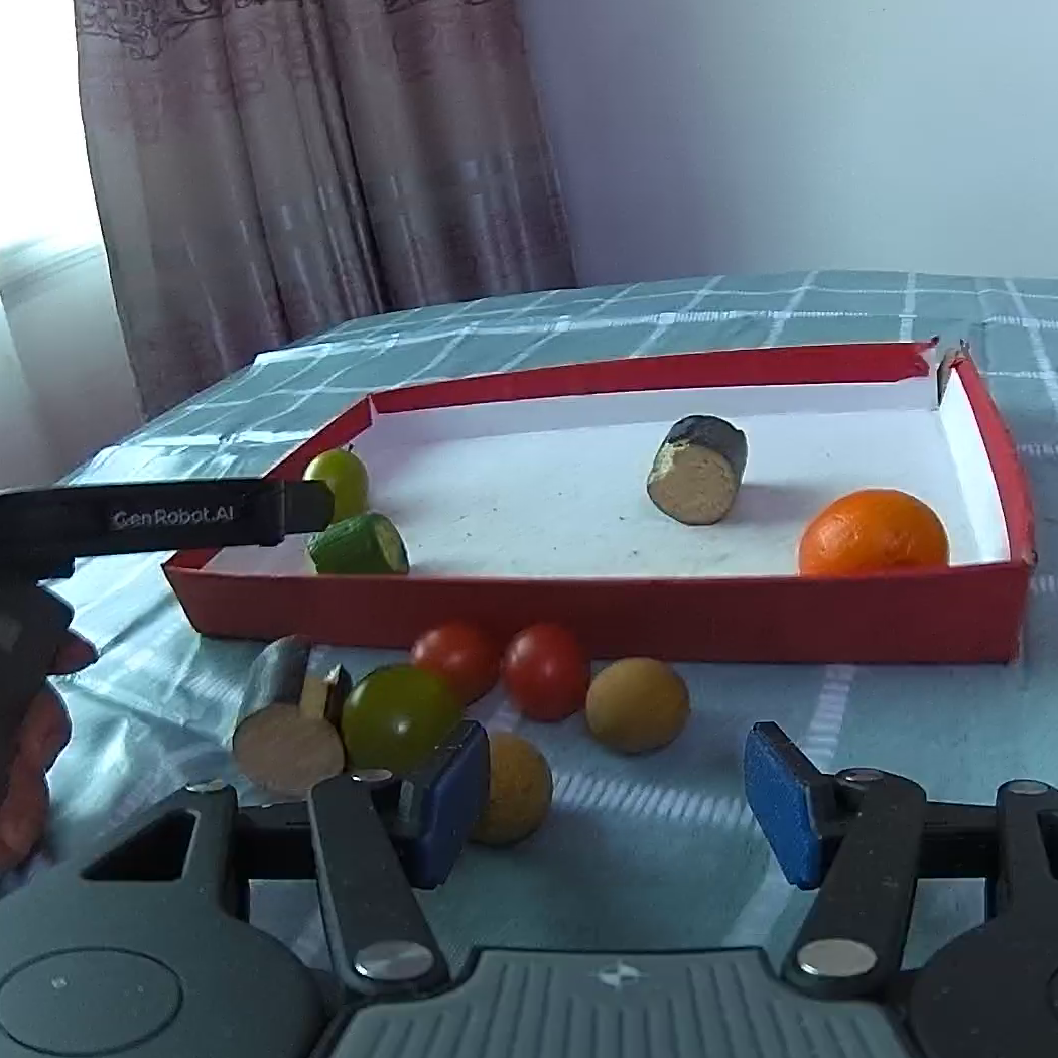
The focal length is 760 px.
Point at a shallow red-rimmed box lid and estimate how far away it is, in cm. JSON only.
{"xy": [963, 612], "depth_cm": 19.0}
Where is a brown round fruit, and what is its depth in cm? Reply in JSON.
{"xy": [638, 703], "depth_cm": 18.9}
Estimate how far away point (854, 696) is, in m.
0.201
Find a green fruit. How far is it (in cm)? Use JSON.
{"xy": [364, 544], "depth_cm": 27.2}
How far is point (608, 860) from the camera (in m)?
0.168
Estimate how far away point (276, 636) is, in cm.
26.7
